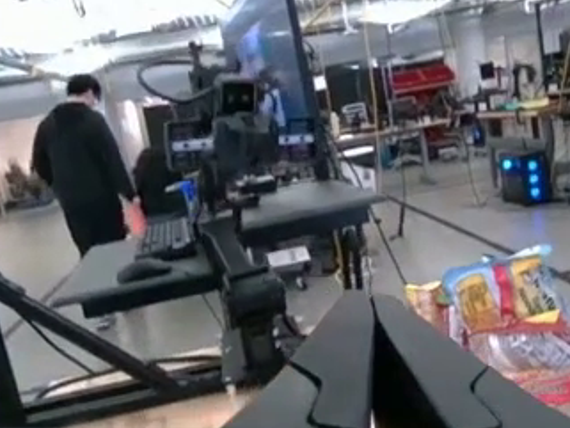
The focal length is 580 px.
<question>Pick the nearer of the spot at pixel (316, 285) and the spot at pixel (212, 144).</question>
<answer>the spot at pixel (212, 144)</answer>
<question>Find the distance between the spot at pixel (324, 343) and the camera. A rough figure will do.</question>
<answer>8 cm</answer>
<question>Order the spot at pixel (391, 9) and the spot at pixel (457, 359) by distance to the camera: which is closest?</question>
<answer>the spot at pixel (457, 359)</answer>
<question>What's the distance to the spot at pixel (341, 190) from the camera position? A rough figure will do.</question>
<answer>152 cm</answer>
<question>Camera-to-spot at pixel (171, 277) range? A rough figure will do.</question>
<answer>131 cm</answer>
<question>Let me check the distance from the spot at pixel (457, 359) to the spot at pixel (341, 190). A rough figure will do.</question>
<answer>146 cm</answer>
